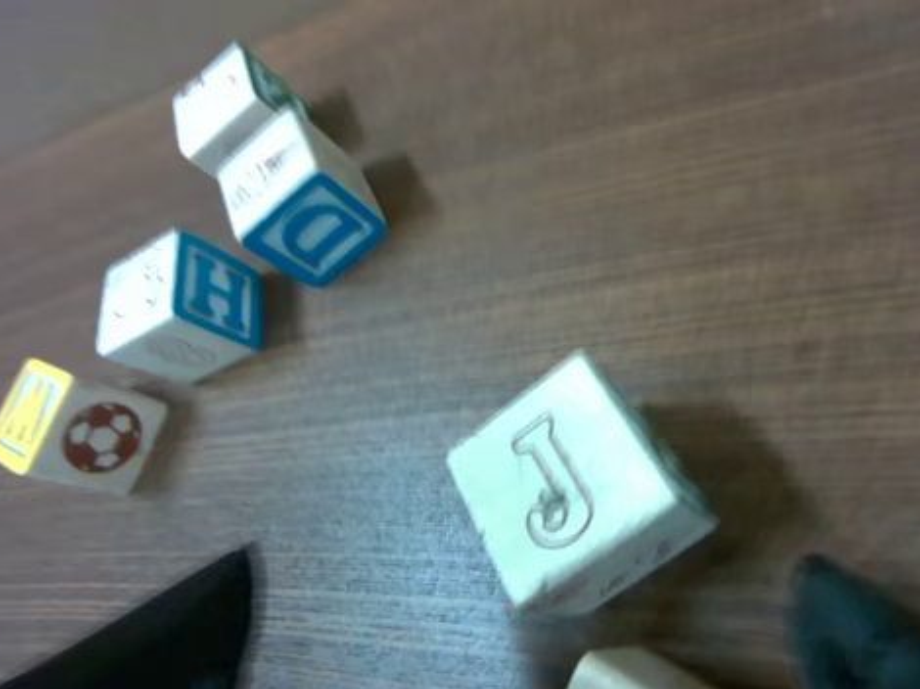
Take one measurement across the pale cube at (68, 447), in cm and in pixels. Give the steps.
Actual span ≈ 2.9 cm
Opposite edges: (57, 482), (89, 384)
Span in pixels = √((89 − 57)² + (482 − 384)²) = 103 px
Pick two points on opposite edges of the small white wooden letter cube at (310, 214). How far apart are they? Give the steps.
Actual span ≈ 4.4 cm
Opposite edges: (242, 146), (356, 260)
Span in pixels = √((356 − 242)² + (260 − 146)²) = 161 px
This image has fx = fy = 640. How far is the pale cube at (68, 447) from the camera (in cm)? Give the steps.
Depth = focal length × actual span ÷ span in pixels = 640 × 2.9 ÷ 103 = 18.0 cm
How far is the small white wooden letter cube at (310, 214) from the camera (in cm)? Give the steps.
Depth = focal length × actual span ÷ span in pixels = 640 × 4.4 ÷ 161 = 17.5 cm
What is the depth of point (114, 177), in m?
0.280
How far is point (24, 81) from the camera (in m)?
0.381
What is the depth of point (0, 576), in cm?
20.9
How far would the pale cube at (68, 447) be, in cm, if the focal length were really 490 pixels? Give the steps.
Depth = focal length × actual span ÷ span in pixels = 490 × 2.9 ÷ 103 = 13.8 cm
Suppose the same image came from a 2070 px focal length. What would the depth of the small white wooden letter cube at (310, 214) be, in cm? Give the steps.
Depth = focal length × actual span ÷ span in pixels = 2070 × 4.4 ÷ 161 = 56.6 cm
